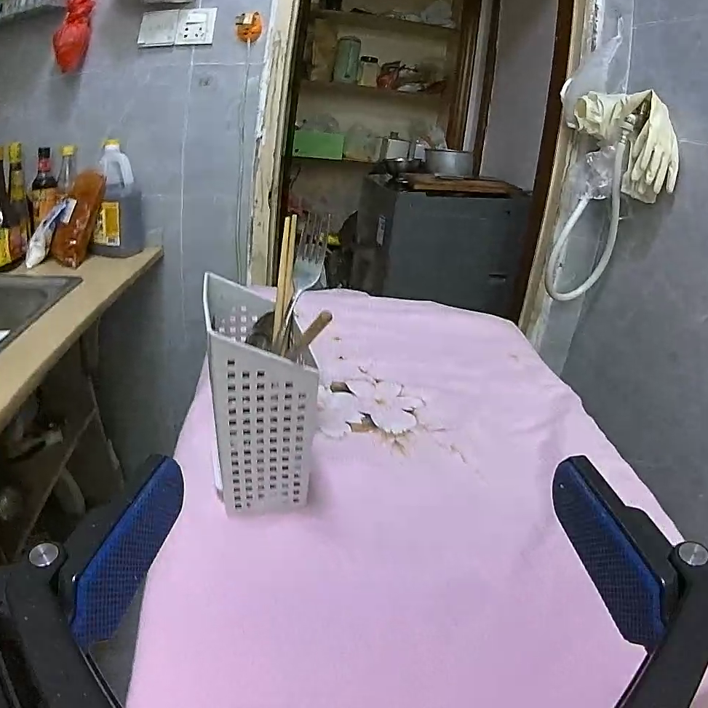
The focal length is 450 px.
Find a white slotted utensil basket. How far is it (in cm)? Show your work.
Position in the image: (264, 394)
Opposite edges: (213, 394), (318, 383)
Apparent size = √((318 - 213)² + (394 - 383)²) = 106 px
Physical size ≈ 7.1 cm
Depth = focal length × physical size / apparent size = 450 × 7.1 / 106 = 30.1 cm
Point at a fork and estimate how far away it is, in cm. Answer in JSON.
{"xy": [312, 240], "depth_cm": 219.5}
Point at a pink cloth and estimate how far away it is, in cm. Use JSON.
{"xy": [421, 618], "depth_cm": 26.5}
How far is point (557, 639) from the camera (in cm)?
24.6
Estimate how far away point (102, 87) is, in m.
0.756
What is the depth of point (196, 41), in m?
0.748
